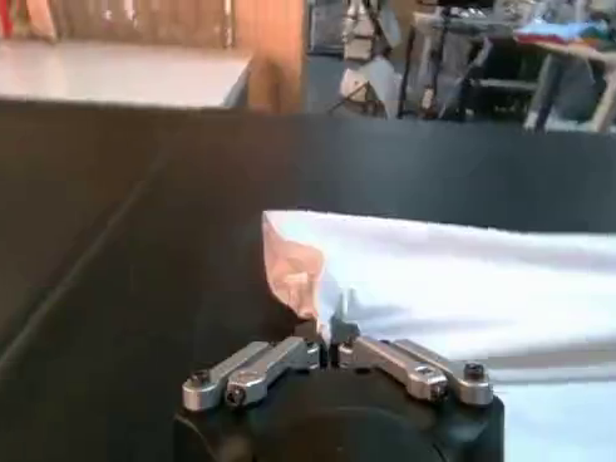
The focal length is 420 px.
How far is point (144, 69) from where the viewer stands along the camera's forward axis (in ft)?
2.66

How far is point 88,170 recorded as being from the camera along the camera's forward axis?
1.313 feet

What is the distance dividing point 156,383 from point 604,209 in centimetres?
39.2

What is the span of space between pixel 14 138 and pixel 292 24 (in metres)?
0.69

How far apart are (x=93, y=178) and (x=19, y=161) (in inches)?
3.78

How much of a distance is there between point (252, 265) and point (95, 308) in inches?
3.85

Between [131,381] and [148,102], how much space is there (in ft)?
1.68

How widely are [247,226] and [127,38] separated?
1.20 m

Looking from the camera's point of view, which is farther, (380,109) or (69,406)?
(380,109)

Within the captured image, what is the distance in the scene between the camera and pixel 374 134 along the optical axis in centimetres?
51.4

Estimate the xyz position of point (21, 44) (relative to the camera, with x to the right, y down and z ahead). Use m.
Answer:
(-0.695, -0.453, 0.993)

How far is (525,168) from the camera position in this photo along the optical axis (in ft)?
1.45

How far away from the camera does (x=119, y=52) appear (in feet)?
3.19

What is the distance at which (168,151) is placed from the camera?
1.470 feet

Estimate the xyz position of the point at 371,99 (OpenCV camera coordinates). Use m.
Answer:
(0.550, -1.128, 3.566)

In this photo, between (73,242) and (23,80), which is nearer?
(73,242)

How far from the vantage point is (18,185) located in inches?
14.53

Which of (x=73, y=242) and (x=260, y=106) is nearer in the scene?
(x=73, y=242)

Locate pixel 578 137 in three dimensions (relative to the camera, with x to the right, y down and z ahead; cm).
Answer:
(35.0, -12.1, 53.4)

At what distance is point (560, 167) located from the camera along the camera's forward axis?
449mm

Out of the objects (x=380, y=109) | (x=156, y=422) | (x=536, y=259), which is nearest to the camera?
(x=156, y=422)

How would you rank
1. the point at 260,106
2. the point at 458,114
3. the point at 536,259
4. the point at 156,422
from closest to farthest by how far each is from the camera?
the point at 156,422
the point at 536,259
the point at 260,106
the point at 458,114

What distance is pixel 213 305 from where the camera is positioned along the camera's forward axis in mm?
244
